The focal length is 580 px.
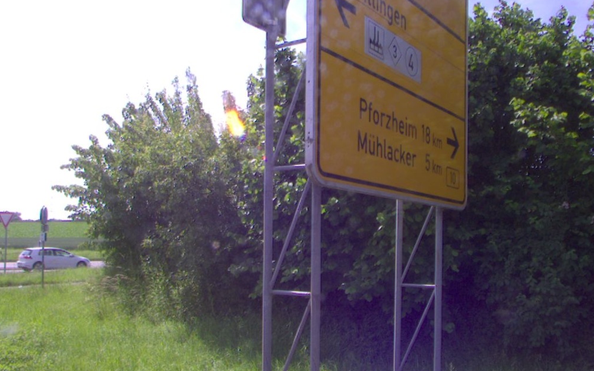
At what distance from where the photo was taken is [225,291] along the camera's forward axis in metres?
11.3

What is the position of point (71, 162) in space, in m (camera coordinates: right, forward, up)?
(-6.39, 16.70, 0.60)

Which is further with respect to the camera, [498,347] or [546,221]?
[498,347]

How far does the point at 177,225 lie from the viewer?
44.4 feet

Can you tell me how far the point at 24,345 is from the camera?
9.17 meters

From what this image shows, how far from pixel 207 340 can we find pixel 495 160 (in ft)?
16.8

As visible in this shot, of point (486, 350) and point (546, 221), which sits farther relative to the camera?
point (486, 350)

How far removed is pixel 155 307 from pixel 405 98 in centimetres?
800

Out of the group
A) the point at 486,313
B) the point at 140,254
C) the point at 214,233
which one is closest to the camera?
the point at 486,313

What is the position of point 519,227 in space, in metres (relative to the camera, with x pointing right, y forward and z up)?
(2.99, 7.80, -0.55)

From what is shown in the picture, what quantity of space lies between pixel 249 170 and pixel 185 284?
13.5 feet

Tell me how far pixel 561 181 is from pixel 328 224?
337 centimetres

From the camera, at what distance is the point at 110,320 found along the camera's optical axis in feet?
37.5

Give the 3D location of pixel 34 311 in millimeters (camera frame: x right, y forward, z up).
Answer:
(-5702, 12527, -2634)

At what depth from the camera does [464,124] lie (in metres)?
5.71

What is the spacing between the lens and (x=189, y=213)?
12041mm

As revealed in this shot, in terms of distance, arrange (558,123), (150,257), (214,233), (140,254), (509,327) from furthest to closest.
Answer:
(140,254)
(150,257)
(214,233)
(509,327)
(558,123)

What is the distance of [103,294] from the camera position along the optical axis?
12395 millimetres

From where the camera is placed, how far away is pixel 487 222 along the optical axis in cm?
800

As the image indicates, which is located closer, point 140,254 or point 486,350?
point 486,350

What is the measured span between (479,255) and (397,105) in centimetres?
407

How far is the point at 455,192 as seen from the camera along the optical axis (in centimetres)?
547

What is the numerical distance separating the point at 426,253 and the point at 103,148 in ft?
37.4
